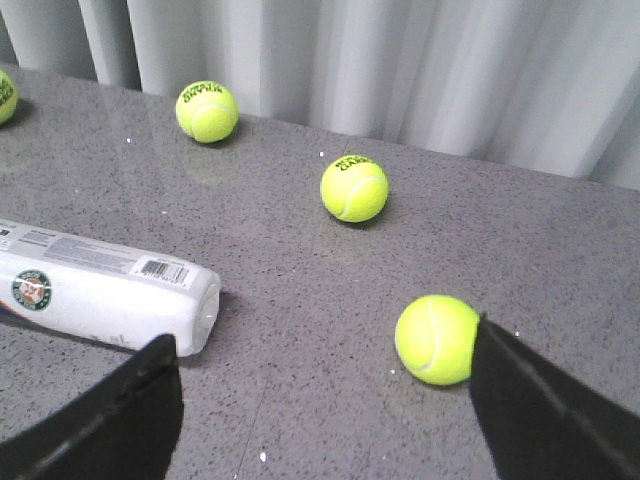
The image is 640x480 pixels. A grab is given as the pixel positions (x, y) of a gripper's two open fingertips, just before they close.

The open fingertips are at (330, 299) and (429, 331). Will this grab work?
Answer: No

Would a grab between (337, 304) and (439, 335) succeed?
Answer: No

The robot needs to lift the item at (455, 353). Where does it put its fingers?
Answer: [[383, 320], [475, 362]]

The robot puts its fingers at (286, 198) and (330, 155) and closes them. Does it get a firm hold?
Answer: No

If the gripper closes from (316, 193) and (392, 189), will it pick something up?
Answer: Yes

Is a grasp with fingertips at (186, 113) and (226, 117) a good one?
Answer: No

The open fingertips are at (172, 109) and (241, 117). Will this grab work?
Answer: Yes

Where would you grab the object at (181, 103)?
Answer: [[172, 111], [240, 119]]

